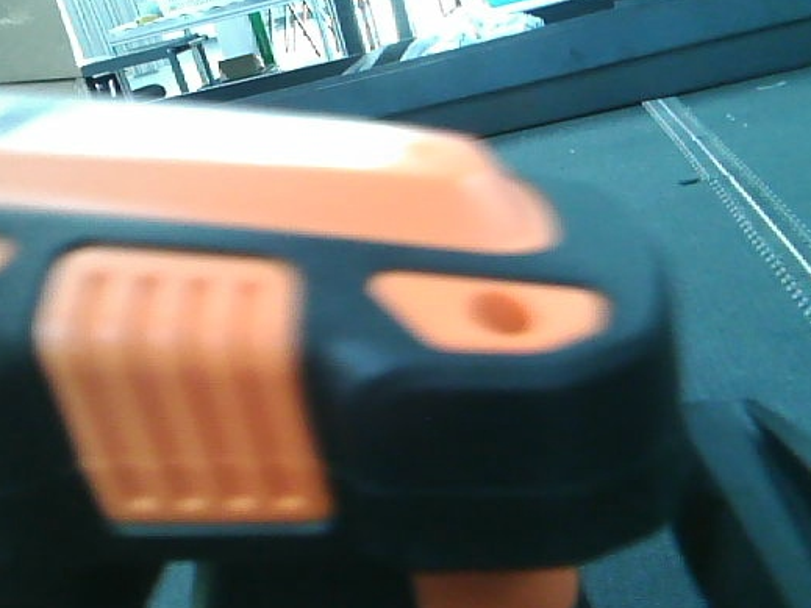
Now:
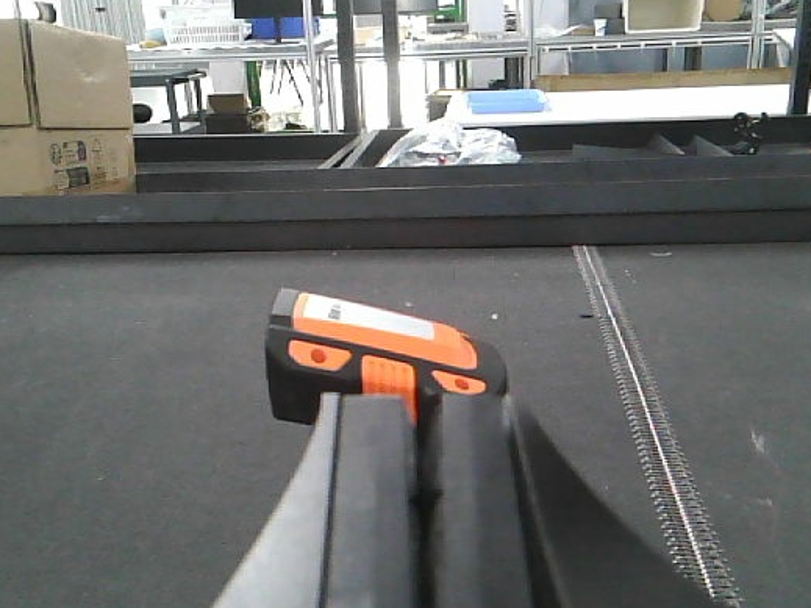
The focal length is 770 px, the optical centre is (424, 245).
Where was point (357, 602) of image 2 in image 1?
out of view
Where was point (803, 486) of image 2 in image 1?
out of view
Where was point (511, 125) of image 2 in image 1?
[536, 7]
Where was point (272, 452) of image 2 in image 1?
hidden
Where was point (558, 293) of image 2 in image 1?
[639, 161]
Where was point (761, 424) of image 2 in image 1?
out of view
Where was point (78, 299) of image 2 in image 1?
hidden
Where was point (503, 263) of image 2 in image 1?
[554, 141]
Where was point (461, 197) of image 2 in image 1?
[482, 67]
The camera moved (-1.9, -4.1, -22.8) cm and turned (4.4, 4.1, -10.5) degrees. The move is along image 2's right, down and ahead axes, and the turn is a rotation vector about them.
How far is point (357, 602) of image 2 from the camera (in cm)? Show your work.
Match in image 1: out of view, so can't triangulate
Estimated depth ≈ 7.8 cm
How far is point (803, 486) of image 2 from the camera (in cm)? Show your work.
Match in image 1: out of view, so can't triangulate
Estimated depth ≈ 48.4 cm
